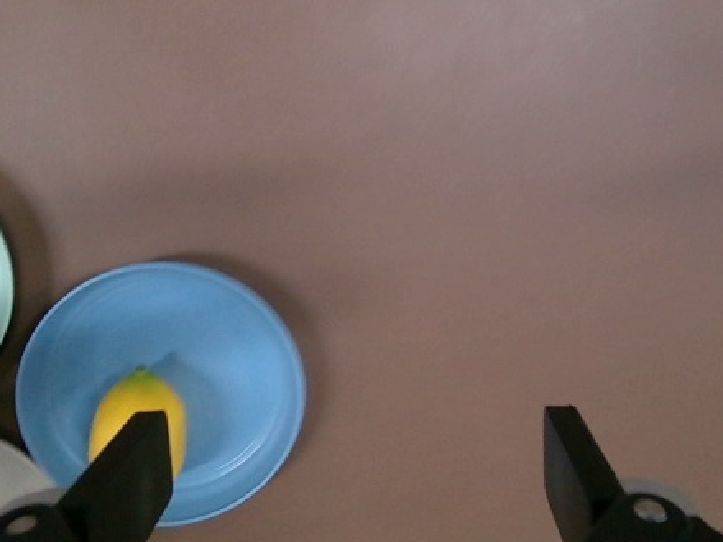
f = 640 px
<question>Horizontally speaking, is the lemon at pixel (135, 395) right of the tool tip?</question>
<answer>no</answer>
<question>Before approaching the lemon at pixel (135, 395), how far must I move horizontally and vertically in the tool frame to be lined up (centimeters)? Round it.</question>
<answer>The in-plane displacement from the gripper axis to the lemon at pixel (135, 395) amounts to 17 cm left and 11 cm down.</answer>
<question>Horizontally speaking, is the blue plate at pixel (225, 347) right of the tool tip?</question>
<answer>no</answer>
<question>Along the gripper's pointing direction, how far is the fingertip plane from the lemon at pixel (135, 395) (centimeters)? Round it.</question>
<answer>25 cm.</answer>
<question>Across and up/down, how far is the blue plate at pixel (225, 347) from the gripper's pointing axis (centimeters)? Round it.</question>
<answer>It's 11 cm left and 9 cm down in the gripper's frame.</answer>
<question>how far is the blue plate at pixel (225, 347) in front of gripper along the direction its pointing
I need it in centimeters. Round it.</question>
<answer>Around 29 cm forward.</answer>
